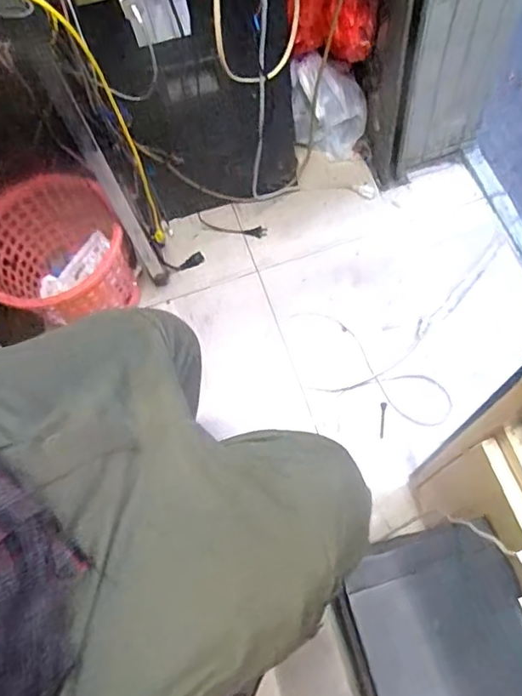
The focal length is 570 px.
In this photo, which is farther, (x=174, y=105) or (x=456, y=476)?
(x=174, y=105)

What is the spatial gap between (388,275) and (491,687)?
843 mm

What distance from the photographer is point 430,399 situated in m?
1.14

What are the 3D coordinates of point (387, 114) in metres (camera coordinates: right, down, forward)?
(0.277, -0.513, 1.200)

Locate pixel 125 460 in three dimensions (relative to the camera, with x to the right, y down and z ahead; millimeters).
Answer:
(-129, 107, 565)

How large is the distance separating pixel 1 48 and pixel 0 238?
1.698ft

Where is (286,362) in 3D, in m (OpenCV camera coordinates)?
(0.054, 0.030, 1.211)

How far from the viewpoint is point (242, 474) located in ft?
1.84

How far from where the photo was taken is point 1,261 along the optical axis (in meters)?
1.12

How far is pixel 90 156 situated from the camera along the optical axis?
1.12 meters

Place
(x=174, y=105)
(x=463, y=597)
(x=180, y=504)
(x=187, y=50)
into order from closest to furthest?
(x=180, y=504), (x=463, y=597), (x=187, y=50), (x=174, y=105)

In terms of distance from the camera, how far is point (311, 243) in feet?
4.21

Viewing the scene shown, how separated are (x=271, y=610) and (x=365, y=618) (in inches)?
7.85

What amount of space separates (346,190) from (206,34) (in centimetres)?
55.2

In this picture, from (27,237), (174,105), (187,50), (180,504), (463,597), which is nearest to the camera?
(180,504)

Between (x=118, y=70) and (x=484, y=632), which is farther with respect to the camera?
(x=118, y=70)

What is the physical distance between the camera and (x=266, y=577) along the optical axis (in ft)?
1.60

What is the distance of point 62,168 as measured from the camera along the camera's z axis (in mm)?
1131

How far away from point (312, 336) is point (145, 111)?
552 millimetres

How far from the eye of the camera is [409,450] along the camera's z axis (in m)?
1.11

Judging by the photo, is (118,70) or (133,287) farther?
(133,287)

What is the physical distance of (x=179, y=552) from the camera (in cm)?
49.8

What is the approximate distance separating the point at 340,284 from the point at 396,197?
0.946ft
